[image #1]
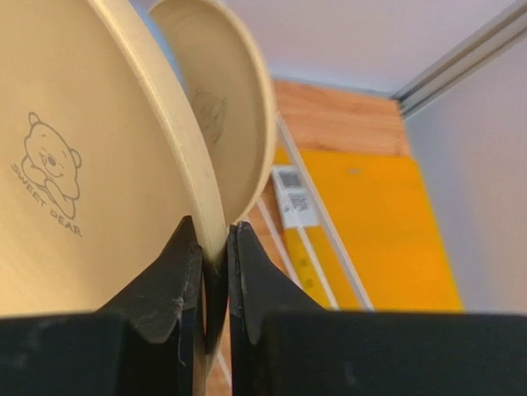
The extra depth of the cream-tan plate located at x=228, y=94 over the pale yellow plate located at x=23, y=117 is 8.7 inches.
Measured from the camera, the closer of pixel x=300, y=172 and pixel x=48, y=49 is pixel x=48, y=49.
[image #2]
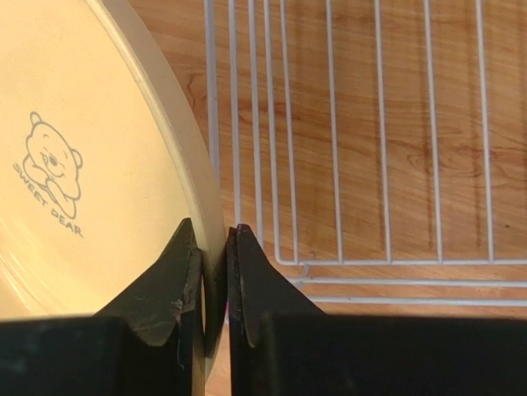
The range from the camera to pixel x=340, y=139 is 13.9 inches.
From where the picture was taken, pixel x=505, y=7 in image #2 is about 12.9 inches away.
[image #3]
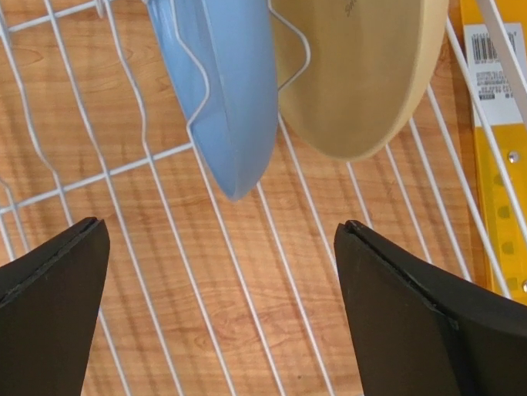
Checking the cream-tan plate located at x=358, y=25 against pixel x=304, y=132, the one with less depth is the cream-tan plate located at x=358, y=25.
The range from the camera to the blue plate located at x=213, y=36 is 6.1 inches.
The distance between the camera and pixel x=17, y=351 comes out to 3.4 inches.
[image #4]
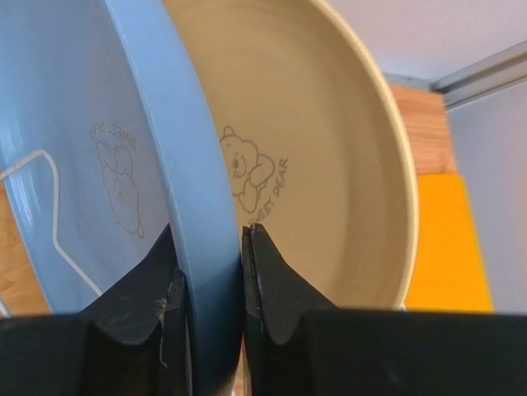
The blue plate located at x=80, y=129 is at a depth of 7.8 inches.
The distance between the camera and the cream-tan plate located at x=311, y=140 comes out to 8.1 inches.
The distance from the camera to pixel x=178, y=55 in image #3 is 11.5 inches.
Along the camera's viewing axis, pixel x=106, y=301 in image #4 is 3.4 inches out.
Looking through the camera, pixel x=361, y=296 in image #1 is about 20.5 inches away.
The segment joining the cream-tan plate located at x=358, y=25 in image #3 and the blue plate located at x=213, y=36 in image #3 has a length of 4.4 inches.
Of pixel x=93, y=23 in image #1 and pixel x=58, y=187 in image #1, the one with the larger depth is pixel x=58, y=187 in image #1.
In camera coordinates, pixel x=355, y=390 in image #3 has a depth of 13.9 inches.
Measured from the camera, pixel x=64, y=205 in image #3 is 12.9 inches away.
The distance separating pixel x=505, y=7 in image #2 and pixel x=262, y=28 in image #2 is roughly 6.3 inches.
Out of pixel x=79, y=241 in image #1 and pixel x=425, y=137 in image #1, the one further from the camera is pixel x=425, y=137 in image #1.
